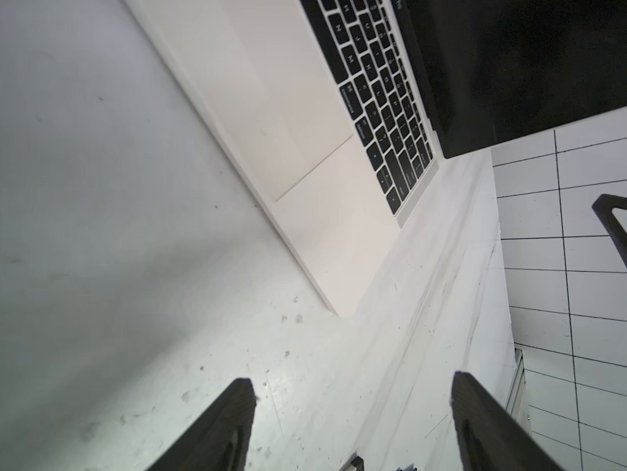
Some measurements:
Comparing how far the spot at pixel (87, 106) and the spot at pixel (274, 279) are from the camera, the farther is the spot at pixel (274, 279).
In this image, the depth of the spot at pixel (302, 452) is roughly 153 millimetres.
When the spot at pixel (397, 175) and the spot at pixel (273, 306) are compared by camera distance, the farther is the spot at pixel (397, 175).
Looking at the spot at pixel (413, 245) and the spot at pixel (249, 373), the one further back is the spot at pixel (413, 245).
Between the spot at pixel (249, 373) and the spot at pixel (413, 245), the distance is 178 millimetres.
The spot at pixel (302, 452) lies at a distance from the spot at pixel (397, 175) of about 198 millimetres.
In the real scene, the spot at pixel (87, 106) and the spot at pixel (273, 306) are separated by 105 millimetres, point to point.
